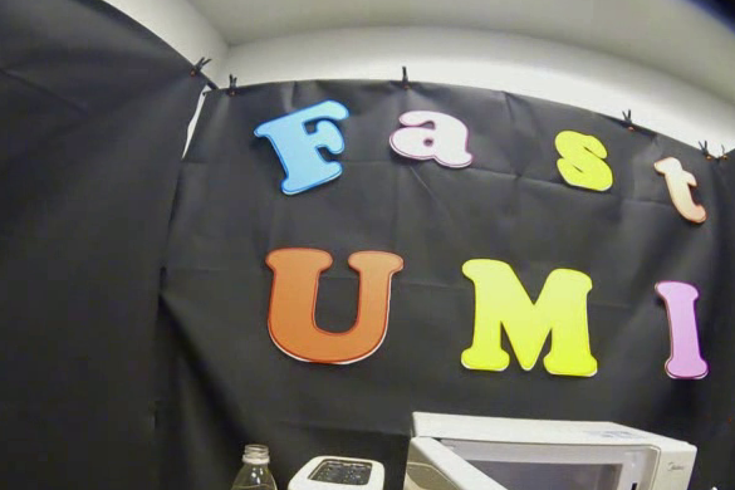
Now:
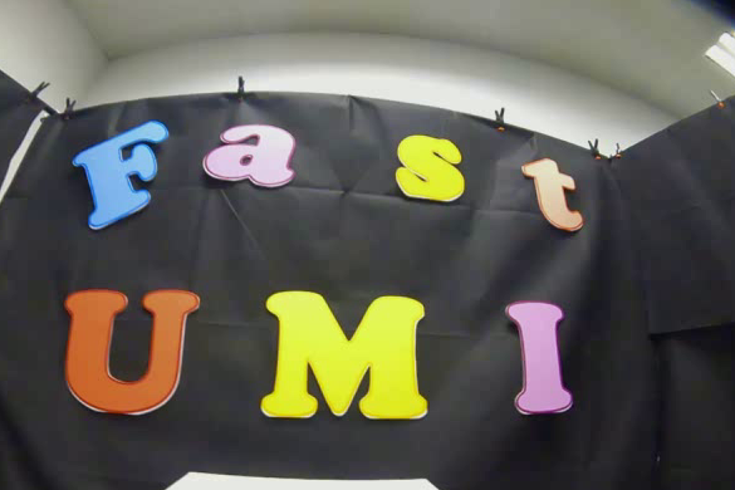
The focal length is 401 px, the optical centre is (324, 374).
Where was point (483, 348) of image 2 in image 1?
[638, 319]
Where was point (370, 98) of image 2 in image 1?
[520, 95]
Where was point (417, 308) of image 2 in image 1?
[586, 281]
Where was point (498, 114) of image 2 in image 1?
[625, 116]
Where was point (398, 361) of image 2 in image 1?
[574, 325]
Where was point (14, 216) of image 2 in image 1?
[196, 179]
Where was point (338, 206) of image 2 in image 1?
[513, 188]
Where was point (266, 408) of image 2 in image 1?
[466, 361]
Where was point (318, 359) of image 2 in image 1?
[509, 320]
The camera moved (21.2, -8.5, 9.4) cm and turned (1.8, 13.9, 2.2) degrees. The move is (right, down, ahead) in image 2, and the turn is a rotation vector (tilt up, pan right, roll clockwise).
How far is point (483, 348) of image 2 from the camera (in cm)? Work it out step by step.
Match in image 1: (638, 319)
Lens distortion: too large to triangulate
Estimated depth ~ 83.1 cm
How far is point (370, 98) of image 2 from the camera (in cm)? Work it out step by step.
Match in image 1: (520, 95)
Lens distortion: too large to triangulate
Estimated depth ~ 87.6 cm
